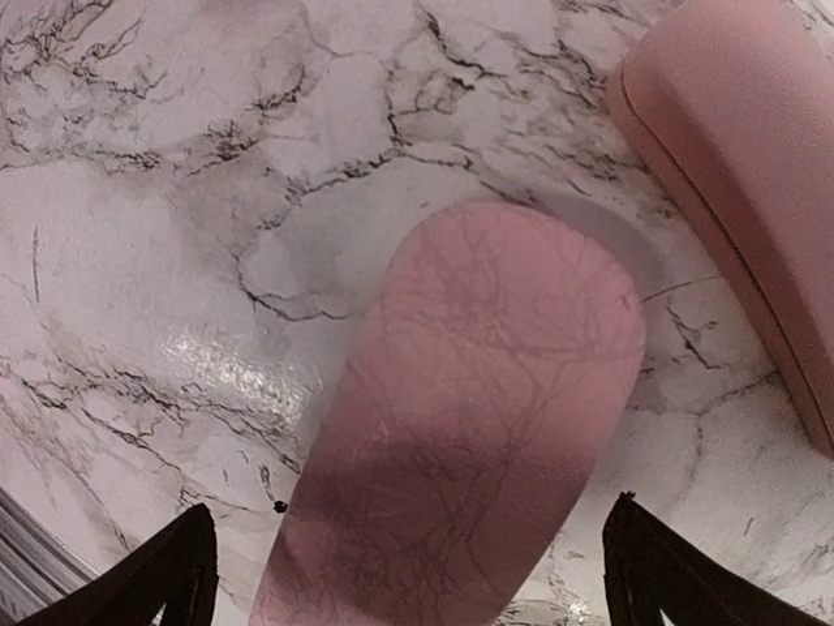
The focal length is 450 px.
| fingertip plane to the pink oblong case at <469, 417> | 0.3 inches |
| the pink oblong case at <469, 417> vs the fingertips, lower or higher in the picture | Higher |
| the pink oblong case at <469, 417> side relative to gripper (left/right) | Right |
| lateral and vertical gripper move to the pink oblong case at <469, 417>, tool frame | 0.5 inches to the right / 1.1 inches up |
